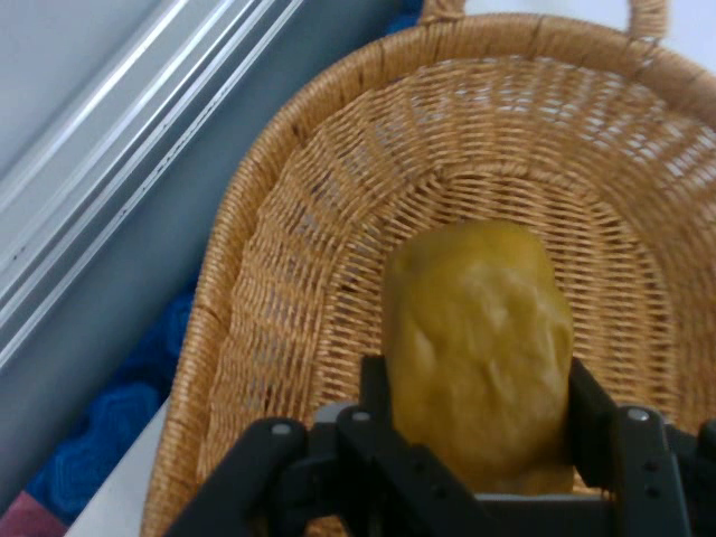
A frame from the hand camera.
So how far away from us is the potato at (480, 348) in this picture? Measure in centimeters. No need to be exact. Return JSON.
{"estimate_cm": 15}

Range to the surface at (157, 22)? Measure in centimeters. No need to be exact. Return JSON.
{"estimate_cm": 37}

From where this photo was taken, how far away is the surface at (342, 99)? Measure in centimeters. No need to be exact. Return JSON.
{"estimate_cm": 32}

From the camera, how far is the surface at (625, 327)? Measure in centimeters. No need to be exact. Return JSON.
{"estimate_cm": 32}

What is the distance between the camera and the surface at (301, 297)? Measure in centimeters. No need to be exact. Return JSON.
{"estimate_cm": 32}

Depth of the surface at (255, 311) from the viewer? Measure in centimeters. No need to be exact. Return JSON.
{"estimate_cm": 31}

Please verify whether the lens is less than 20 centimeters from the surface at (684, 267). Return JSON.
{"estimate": false}

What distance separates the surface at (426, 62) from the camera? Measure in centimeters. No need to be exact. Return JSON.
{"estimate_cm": 33}

